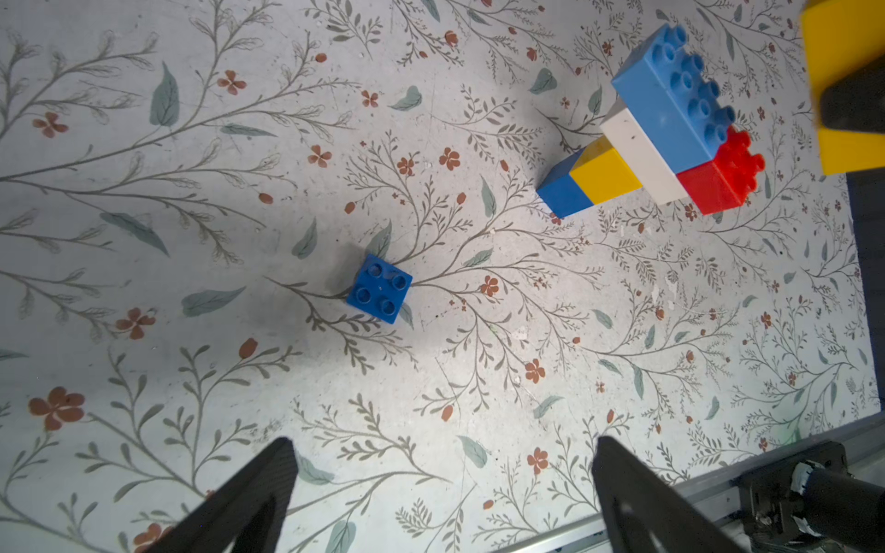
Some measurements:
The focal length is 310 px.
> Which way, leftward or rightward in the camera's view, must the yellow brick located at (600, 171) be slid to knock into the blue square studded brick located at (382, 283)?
leftward
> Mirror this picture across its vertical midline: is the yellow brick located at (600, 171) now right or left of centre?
left
